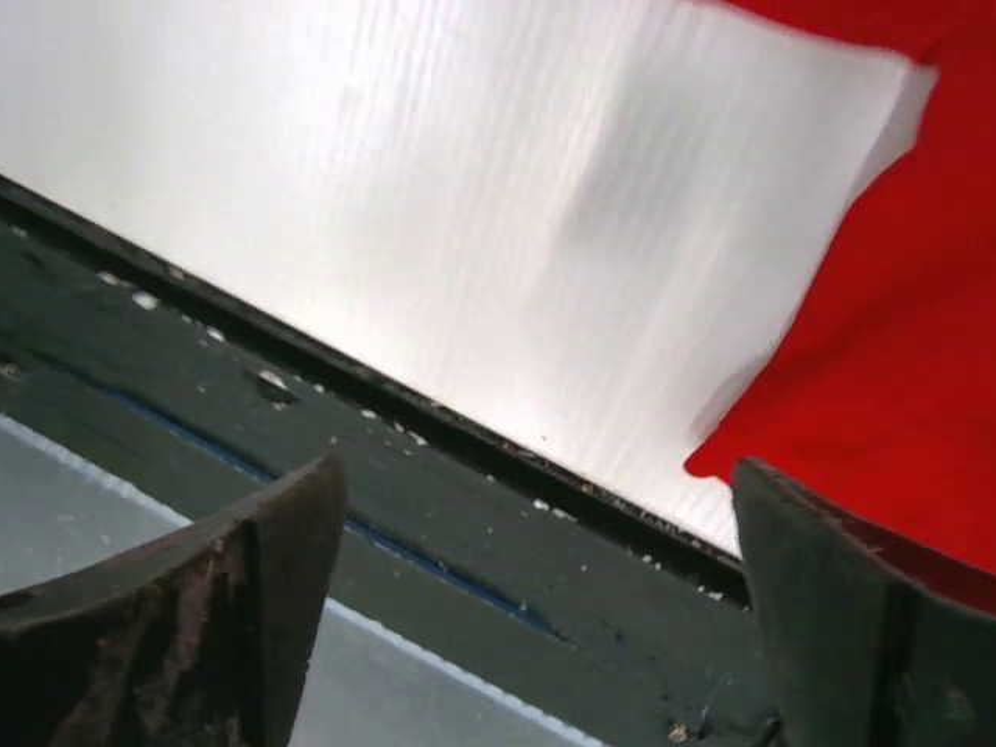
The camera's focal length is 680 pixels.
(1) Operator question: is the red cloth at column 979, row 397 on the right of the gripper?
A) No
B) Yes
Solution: B
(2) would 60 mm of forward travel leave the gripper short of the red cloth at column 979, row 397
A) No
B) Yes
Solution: A
